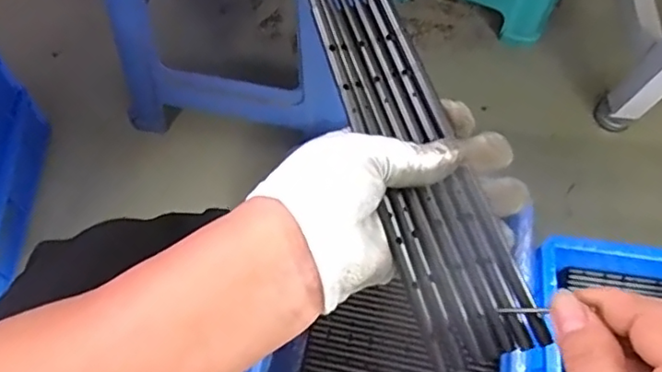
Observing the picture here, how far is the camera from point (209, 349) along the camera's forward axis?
0.861 ft

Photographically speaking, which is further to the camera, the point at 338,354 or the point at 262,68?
the point at 262,68

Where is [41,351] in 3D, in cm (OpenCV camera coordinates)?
(-13.4, 7.6, 26.6)

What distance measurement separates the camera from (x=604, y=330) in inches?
10.36

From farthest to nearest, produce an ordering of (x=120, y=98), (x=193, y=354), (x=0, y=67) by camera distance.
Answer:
(x=120, y=98) > (x=0, y=67) > (x=193, y=354)

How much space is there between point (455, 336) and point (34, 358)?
0.20 metres

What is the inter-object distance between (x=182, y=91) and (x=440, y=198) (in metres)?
0.56

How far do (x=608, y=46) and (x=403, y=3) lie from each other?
1.090 feet

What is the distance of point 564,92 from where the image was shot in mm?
974

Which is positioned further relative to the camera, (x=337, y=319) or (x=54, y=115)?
(x=54, y=115)

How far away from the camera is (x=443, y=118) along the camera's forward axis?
0.33 m

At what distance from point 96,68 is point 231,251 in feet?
2.55

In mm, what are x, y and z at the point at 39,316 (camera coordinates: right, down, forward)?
(-145, 65, 285)

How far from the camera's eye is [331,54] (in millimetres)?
327

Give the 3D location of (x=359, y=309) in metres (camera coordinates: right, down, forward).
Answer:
(0.033, 0.151, 0.730)

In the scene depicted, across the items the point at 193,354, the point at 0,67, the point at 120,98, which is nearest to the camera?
the point at 193,354

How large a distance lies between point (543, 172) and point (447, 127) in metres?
0.63

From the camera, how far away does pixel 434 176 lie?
30.7 cm

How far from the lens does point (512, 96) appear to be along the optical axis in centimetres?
95.7

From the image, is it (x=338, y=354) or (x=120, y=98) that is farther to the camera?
(x=120, y=98)

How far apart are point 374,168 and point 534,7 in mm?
759

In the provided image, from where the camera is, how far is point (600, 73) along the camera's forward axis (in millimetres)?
962

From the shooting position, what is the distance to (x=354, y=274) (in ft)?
0.91
